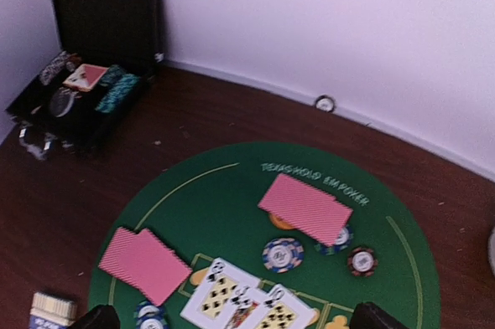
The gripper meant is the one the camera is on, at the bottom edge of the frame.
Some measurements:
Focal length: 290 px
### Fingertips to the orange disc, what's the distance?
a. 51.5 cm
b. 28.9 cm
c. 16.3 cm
b

